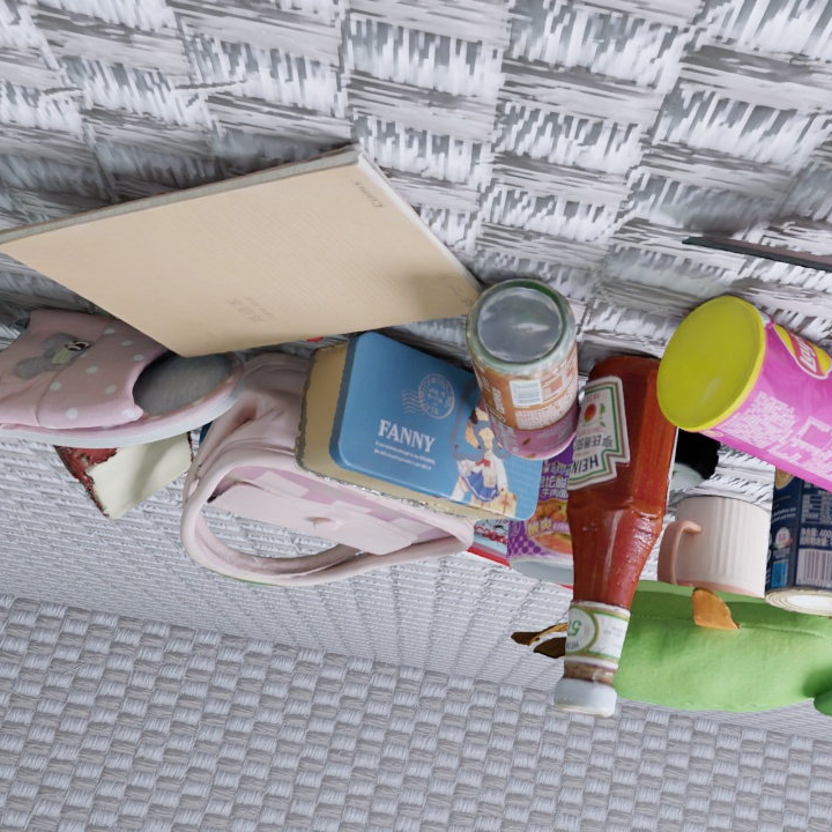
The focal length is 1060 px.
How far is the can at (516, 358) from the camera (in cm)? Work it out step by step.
Edge pixels: (519, 279), (528, 459)
True span: about 10.4 cm
Span in pixels = sqrt((528 - 519)^2 + (459 - 279)^2) = 180 px
Depth = focal length * true span / span in pixels = 1060 * 10.4 / 180 = 61.2 cm
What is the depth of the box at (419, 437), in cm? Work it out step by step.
Edge pixels: (304, 391), (543, 463)
True span: about 16.0 cm
Span in pixels = sqrt((543 - 304)^2 + (463 - 391)^2) = 250 px
Depth = focal length * true span / span in pixels = 1060 * 16.0 / 250 = 67.8 cm
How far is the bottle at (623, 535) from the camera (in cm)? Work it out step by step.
Edge pixels: (634, 355), (586, 713)
True span: about 20.9 cm
Span in pixels = sqrt((634 - 586)^2 + (713 - 355)^2) = 361 px
Depth = focal length * true span / span in pixels = 1060 * 20.9 / 361 = 61.4 cm
